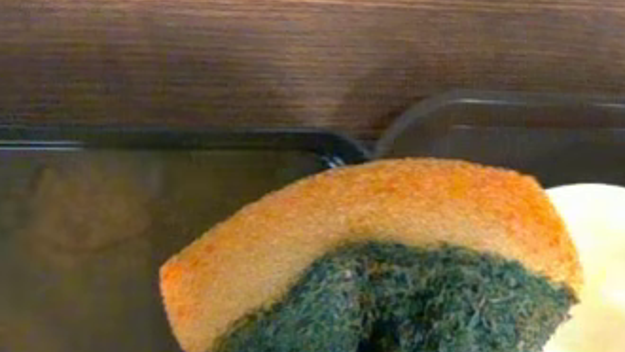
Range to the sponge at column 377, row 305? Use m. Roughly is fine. From the lens, the sponge at column 377, row 305 is about 0.07 meters away.
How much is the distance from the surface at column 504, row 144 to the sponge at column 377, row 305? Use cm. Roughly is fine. Straight-line distance, the surface at column 504, row 144 to the sponge at column 377, row 305: 22 centimeters.
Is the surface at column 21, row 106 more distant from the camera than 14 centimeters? Yes.
